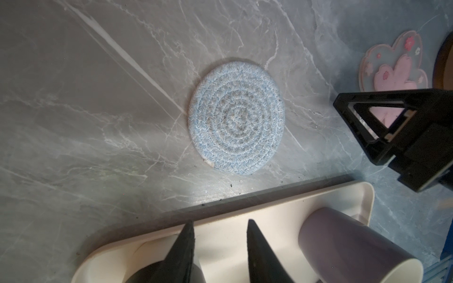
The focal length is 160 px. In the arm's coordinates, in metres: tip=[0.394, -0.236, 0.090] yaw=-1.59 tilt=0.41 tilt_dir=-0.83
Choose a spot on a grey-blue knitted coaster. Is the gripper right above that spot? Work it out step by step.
Grey-blue knitted coaster: at (236, 108)
Where the gripper would land: (197, 177)
Offset right in the picture ~ 0.040 m
Offset up in the picture ~ 0.066 m
Picture right, in the arm's axes = (cos(yaw), sin(yaw)) = (cos(-1.59), sin(-1.59)) = (-0.019, -1.000)
Picture up, in the arm's axes = (-sin(yaw), cos(yaw)) = (1.000, -0.019)
Move = offset right * picture right + offset up * picture up = 0.040 * (-0.019, -1.000) + 0.066 * (1.000, -0.019) = (0.065, -0.041) m
New position = tip + move = (0.394, -0.236) + (0.065, -0.041) = (0.459, -0.277) m
Length of the move = sqrt(0.065**2 + (-0.041)**2) = 0.077 m
Lined up (within 0.02 m)? 0.077 >= 0.02, so no
